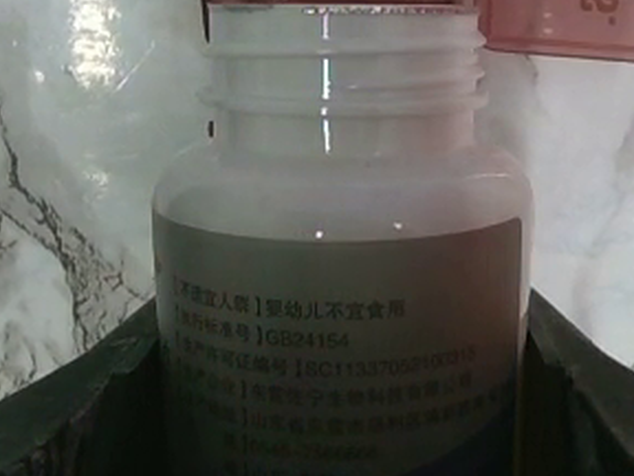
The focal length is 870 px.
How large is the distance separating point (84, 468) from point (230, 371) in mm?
20

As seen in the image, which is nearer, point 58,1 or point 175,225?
point 175,225

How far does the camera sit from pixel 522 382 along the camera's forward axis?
119 millimetres

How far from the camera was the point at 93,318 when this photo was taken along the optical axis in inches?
7.36

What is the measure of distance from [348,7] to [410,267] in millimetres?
30

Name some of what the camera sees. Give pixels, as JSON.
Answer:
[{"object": "clear bottle", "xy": [337, 314]}]

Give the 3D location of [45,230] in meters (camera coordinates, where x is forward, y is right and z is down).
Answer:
(0.176, -0.054, -0.002)

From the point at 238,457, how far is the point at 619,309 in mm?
110

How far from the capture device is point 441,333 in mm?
100

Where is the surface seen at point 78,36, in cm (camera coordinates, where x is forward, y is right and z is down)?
(15.5, -4.2, -3.6)

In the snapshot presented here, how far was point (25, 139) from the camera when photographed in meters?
0.166

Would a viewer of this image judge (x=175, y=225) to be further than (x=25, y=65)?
No

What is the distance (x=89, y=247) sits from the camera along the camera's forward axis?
178mm

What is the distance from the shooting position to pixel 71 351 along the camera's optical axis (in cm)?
19.2

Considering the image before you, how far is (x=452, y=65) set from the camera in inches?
4.03

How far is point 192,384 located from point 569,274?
10.0 centimetres

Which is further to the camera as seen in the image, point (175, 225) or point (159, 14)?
point (159, 14)

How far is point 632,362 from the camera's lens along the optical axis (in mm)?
193
